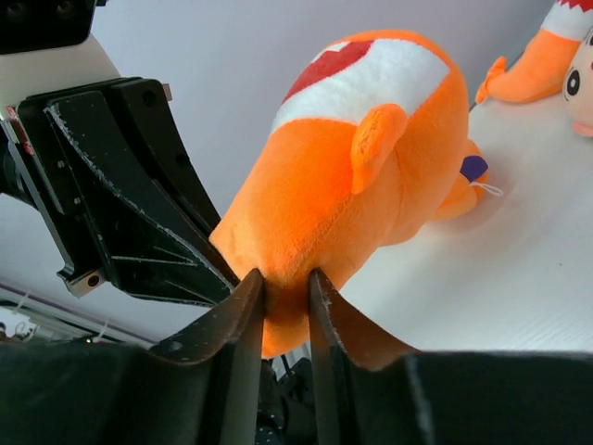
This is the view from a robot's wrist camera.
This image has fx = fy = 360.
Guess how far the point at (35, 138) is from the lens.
145 mm or so.
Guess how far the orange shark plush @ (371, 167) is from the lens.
144 mm or so.
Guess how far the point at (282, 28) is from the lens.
501 mm or so.
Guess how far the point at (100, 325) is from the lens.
674 mm or so.
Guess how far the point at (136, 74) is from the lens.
491 mm or so.
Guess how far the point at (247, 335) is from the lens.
81 mm or so.
